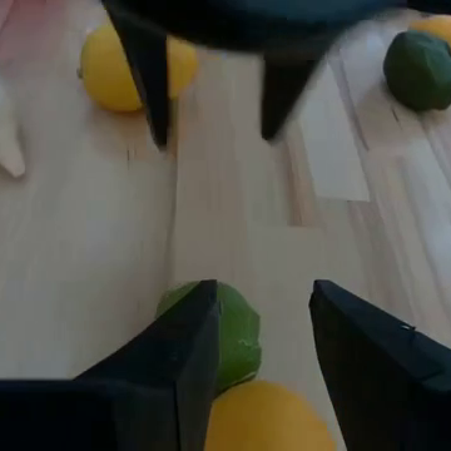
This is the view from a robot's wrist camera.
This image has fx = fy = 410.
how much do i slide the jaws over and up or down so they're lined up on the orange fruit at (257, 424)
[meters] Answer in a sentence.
The horizontal and vertical correction to target the orange fruit at (257, 424) is 0.002 m to the left and 0.053 m down.
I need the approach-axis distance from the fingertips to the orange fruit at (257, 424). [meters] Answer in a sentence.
Counting only the direction the gripper points, the orange fruit at (257, 424) is ahead of the jaw tips by 0.008 m.
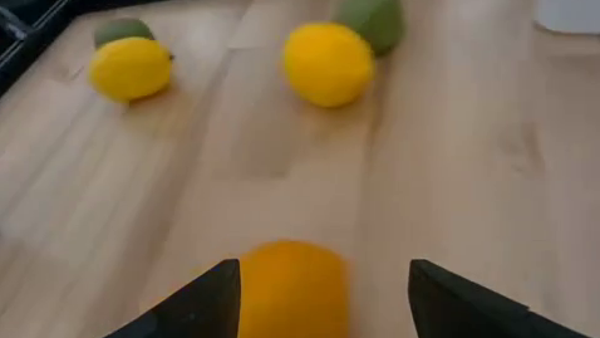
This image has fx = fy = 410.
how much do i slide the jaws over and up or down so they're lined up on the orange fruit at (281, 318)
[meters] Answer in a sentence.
The horizontal and vertical correction to target the orange fruit at (281, 318) is 0.014 m to the left and 0.030 m down.
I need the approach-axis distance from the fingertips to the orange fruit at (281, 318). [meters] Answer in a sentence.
Counting only the direction the gripper points, the orange fruit at (281, 318) is ahead of the jaw tips by 0.026 m.
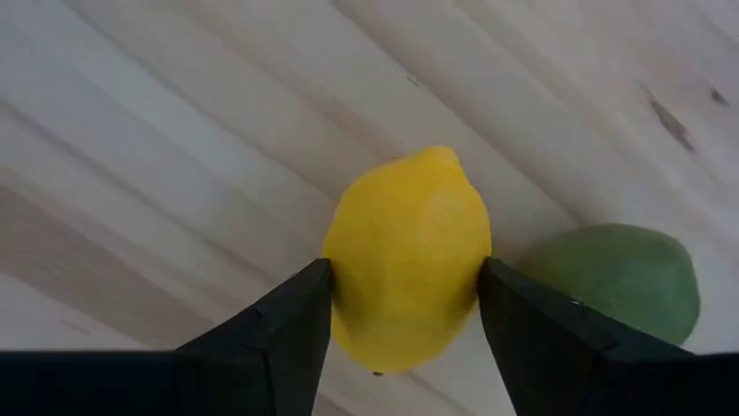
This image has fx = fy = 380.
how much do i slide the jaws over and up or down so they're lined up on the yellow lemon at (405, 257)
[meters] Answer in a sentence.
The horizontal and vertical correction to target the yellow lemon at (405, 257) is 0.003 m to the left and 0.012 m up.
